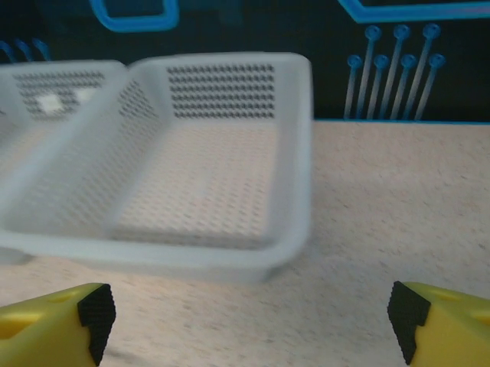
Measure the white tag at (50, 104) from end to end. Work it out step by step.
True span ≈ 3.1 cm
Endpoints: (47, 94), (53, 112)
Apparent span = √((53 - 47)² + (112 - 94)²) = 19 px
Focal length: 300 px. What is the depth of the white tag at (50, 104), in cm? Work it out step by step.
Distance = focal length × true span / apparent span = 300 × 3.1 / 19 = 48.9 cm
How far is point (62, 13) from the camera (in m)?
0.463
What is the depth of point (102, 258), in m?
0.206
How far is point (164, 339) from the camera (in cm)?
26.1
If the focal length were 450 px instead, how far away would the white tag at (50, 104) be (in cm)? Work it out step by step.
Distance = focal length × true span / apparent span = 450 × 3.1 / 19 = 73.4 cm
